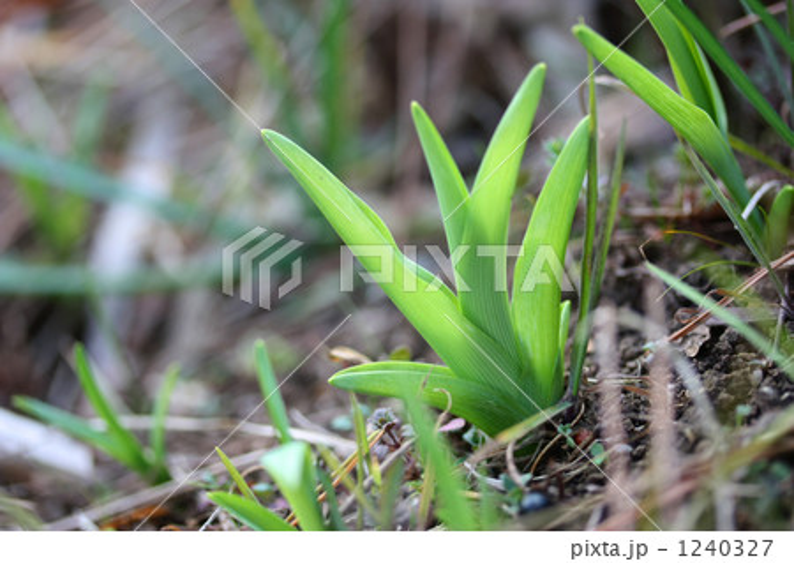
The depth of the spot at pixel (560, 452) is 0.304 m.
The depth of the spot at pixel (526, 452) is 0.310 m.
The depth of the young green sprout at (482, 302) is 0.295 m.
